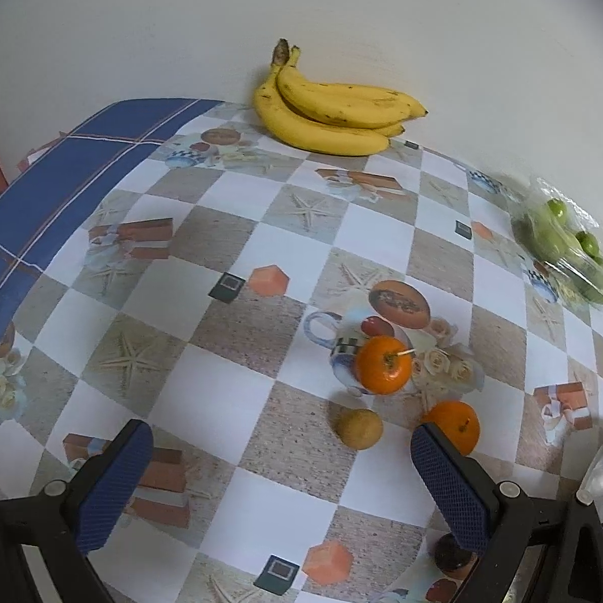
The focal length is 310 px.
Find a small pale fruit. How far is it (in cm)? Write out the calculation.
Position in the image: (359, 428)
Opposite edges: (344, 444), (375, 413)
Apparent size = sqrt((375 - 344)**2 + (444 - 413)**2) = 44 px
Physical size ~ 2.6 cm
Depth = focal length * physical size / apparent size = 310 * 2.6 / 44 = 18.3 cm
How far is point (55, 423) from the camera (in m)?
0.179
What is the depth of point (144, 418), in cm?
18.6
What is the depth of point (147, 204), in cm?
27.3
